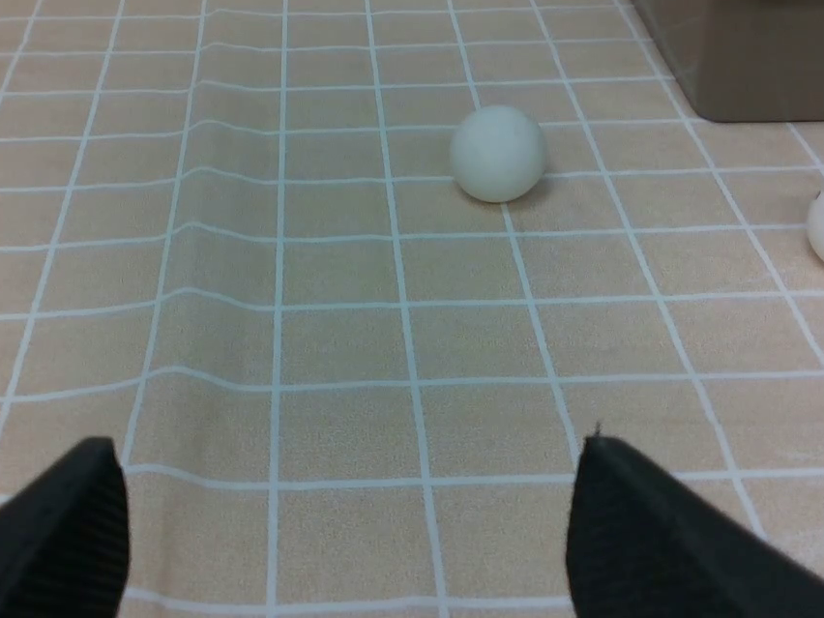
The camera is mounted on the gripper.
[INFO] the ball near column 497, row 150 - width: 3.9 centimeters.
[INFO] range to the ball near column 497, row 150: 34.8 centimeters.
